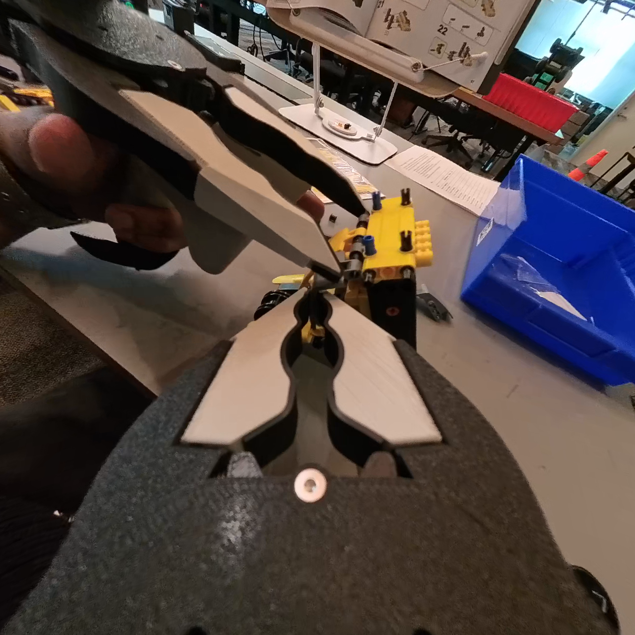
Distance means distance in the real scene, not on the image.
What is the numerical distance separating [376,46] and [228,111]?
387 millimetres

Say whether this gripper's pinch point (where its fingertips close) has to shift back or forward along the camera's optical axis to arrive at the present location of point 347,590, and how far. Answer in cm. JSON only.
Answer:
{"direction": "back", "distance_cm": 11.3}

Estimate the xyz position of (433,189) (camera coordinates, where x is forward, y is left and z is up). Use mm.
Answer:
(500, -217, 240)

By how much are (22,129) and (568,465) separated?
16.19 inches

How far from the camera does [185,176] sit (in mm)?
97

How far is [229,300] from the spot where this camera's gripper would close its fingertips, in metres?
0.10

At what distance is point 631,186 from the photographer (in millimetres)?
3223

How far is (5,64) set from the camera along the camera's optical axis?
1.132ft

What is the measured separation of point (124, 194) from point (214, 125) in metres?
0.06

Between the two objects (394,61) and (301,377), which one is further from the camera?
(394,61)

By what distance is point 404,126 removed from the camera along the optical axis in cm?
359.7

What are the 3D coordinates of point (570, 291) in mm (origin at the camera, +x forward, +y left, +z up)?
(402, -381, 39)

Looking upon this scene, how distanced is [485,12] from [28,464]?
0.71 m

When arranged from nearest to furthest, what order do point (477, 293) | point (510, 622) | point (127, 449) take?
point (510, 622) < point (127, 449) < point (477, 293)

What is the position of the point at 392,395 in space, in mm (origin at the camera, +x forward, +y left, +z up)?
(76, -21, -22)

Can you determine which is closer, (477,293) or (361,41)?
(477,293)

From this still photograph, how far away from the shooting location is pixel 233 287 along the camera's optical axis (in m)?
0.23

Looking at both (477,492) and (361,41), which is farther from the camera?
(361,41)

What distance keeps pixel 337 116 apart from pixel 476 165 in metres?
3.76

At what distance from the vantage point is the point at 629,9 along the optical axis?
408.0 centimetres

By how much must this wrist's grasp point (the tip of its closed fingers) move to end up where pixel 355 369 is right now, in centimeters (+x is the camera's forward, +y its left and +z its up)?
(-6.8, -1.2, -3.1)

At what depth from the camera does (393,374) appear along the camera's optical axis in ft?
0.27

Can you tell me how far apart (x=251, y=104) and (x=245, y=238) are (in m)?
0.09

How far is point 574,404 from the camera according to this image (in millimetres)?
261

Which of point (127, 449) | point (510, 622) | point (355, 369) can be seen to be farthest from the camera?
point (355, 369)

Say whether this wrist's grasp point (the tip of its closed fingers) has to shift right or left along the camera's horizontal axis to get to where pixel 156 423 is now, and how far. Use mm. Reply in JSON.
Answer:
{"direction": "left", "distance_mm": 41}

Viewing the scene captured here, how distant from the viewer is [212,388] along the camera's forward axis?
0.255 feet
